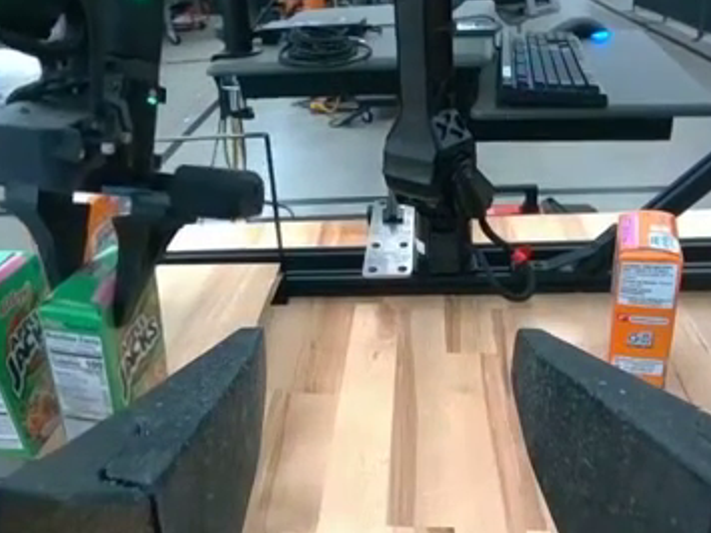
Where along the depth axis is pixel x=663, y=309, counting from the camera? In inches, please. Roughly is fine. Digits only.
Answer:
19
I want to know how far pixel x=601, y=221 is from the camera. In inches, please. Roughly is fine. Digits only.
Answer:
30
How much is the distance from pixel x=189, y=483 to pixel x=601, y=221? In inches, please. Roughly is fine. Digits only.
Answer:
30
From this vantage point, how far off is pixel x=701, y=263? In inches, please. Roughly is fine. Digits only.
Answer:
26
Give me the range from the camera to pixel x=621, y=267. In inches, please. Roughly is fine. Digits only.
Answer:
19
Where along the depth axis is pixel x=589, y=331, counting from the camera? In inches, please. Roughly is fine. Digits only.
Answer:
23
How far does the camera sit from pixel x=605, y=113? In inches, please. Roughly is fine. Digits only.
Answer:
39
